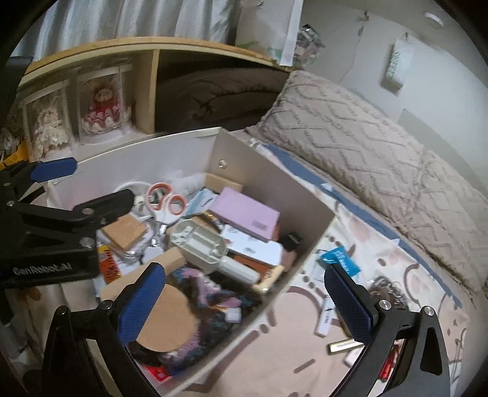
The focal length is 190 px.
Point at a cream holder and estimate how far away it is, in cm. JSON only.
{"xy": [201, 241], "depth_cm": 20.7}
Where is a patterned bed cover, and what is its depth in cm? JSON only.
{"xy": [305, 345], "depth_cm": 20.3}
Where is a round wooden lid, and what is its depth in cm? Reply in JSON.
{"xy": [167, 318], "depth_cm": 13.5}
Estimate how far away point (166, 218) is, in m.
0.23
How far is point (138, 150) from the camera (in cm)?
23.3
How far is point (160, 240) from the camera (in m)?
0.21
